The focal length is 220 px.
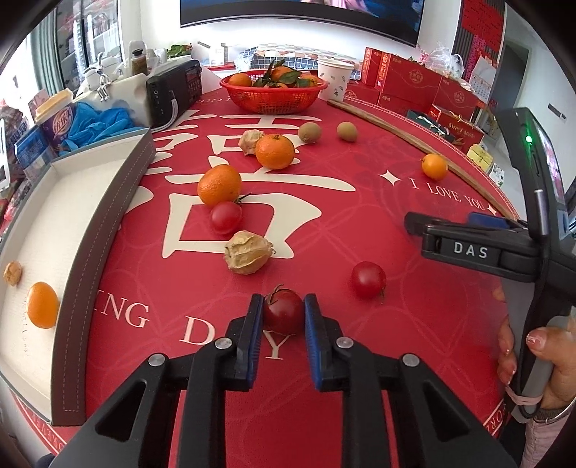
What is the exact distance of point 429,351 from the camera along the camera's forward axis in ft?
0.36

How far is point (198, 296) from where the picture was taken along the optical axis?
0.416ft

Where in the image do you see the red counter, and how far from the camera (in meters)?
(360,223), 0.169 meters

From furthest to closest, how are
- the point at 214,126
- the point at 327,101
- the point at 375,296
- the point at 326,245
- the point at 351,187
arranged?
1. the point at 327,101
2. the point at 214,126
3. the point at 351,187
4. the point at 326,245
5. the point at 375,296

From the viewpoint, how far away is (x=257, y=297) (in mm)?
113

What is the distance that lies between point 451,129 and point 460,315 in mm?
1476

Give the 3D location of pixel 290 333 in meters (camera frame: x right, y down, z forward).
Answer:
(0.004, 0.047, 0.113)

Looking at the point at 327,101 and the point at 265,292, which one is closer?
the point at 265,292

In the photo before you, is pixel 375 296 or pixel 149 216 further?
pixel 149 216

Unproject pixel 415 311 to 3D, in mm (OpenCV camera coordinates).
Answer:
(90, 45, 127)

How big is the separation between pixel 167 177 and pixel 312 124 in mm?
165

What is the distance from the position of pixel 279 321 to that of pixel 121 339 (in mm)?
103

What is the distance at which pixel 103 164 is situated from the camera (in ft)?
0.67

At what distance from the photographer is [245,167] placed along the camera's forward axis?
0.20 m

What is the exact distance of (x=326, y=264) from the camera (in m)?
0.15

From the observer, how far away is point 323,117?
0.29 m

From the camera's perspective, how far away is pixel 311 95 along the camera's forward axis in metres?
0.26

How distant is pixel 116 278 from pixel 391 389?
0.18m

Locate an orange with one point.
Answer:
(42, 305)

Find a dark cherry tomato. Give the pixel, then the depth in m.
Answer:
(283,311), 0.109 m
